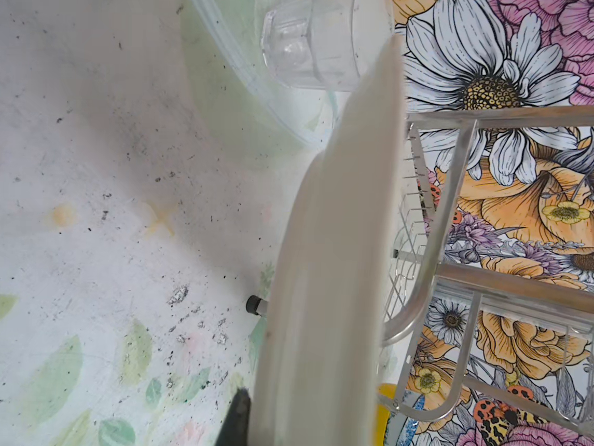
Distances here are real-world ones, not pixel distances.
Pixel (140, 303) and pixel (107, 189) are 0.078 m apart.
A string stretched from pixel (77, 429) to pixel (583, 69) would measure 0.653 m.
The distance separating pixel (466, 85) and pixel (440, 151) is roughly 0.141 m.
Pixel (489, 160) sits 0.646 m from the camera.
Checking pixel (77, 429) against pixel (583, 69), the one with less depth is pixel (77, 429).
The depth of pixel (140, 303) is 0.237 m.
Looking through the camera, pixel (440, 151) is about 0.681 m away.
